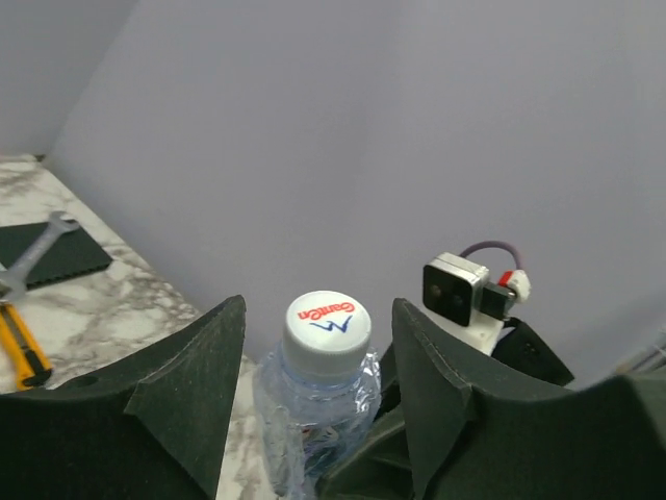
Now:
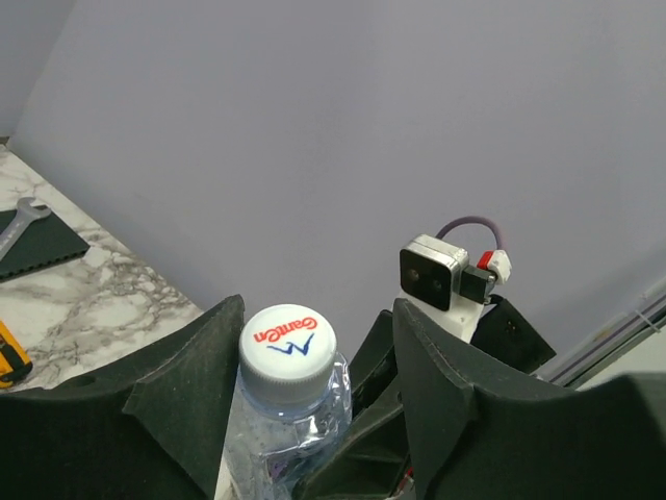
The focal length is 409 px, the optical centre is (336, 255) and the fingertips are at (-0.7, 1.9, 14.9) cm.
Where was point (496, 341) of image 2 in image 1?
[515, 360]
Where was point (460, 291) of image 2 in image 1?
[480, 307]
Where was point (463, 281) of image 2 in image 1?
[484, 298]
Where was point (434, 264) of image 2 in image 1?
[456, 279]
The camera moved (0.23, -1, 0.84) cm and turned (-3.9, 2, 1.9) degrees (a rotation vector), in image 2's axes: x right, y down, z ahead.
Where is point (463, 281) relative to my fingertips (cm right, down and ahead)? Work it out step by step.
Match in image 1: (484, 298)
Lens distortion: small
Corrected for the turn = (484, 298) rotated by (3.9, -2, -1.9) degrees = (468, 265)
Parallax in y = 265 - 281 = -16 px
Pixels from centre = 265 - 255 = 10 px
Depth = (focal length · move down - pixels from centre · move ahead) / parallax = (409 · (-1) - 10 · 0.84) / (-16) = (-409 - 8.4) / (-16) = -417.4 / (-16) = 26.1 cm
Right of the camera = (x - centre x) · depth / focal length = (463 - 336) · 26.1 / 409 = 8.1 cm
Down from the camera = (y - centre y) · depth / focal length = (281 - 255) · 26.1 / 409 = 1.7 cm
From the fingertips = (right, down, depth) - fingertips = (8.1, 1.7, 26.1) - (-0.7, 1.9, 14.9) = (8.8, -0.2, 11.2) cm
If I closed now, would that point be between the fingertips? no
